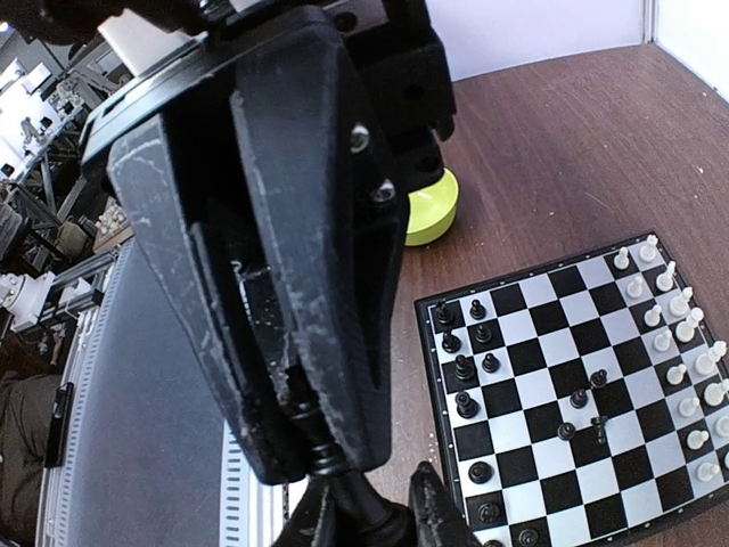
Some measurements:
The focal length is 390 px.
(1) From the camera's point of view, which is nearer: pixel (256, 263) or pixel (188, 333)? Tell me briefly.
Solution: I'd say pixel (188, 333).
(2) Report the depth value at pixel (533, 197). Tell me briefly.
Solution: I'd say 44.0 centimeters.
(3) Tell me if pixel (681, 71) is farther away than pixel (285, 88). Return a boolean.
Solution: true
(4) Pixel (531, 76) and pixel (476, 442): which is further from the camera? Tell me briefly.
Solution: Pixel (531, 76) is the more distant one.
(5) I need the actual distance from pixel (188, 333) to pixel (681, 71), not the on-screen one. Tell me briefly.
Solution: I'd say 81.6 centimeters.
(6) How far is pixel (285, 88) away from pixel (476, 442)? Tell me briefly.
Solution: Somewhere around 31.5 centimeters.
